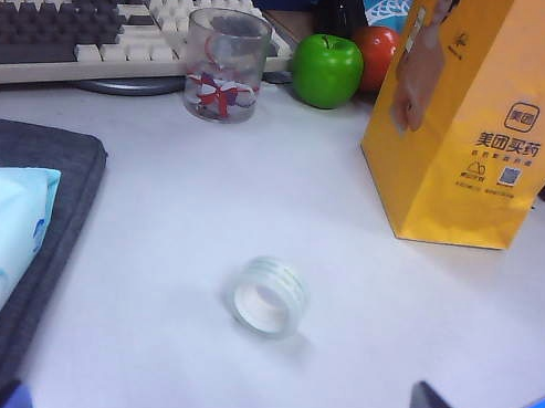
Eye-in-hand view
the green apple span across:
8 cm
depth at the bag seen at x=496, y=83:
32 cm
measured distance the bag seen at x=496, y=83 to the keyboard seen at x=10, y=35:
42 cm
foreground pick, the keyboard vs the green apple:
the keyboard
